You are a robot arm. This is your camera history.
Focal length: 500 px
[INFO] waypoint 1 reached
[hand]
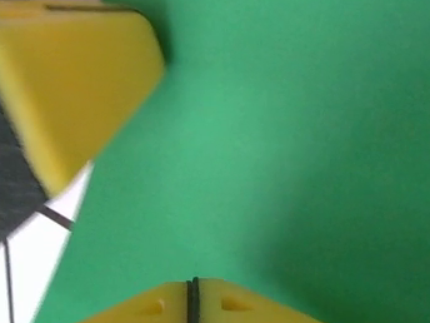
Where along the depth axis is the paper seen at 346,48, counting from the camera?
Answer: approximately 85 mm
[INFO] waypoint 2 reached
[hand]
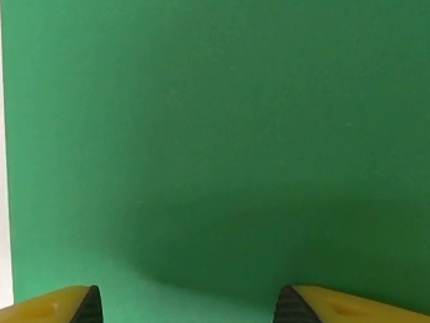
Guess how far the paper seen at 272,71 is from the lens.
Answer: approximately 85 mm
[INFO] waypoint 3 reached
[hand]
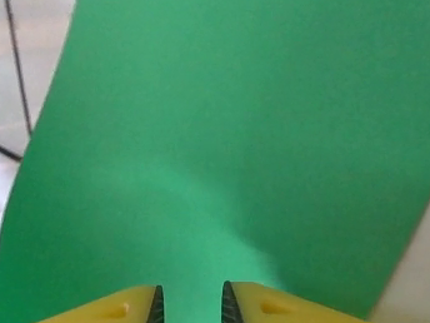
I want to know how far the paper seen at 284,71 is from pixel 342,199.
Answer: approximately 24 mm
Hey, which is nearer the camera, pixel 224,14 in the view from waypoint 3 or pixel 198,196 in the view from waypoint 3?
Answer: pixel 224,14 in the view from waypoint 3
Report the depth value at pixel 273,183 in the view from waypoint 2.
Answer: approximately 90 mm
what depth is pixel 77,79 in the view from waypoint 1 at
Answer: approximately 93 mm
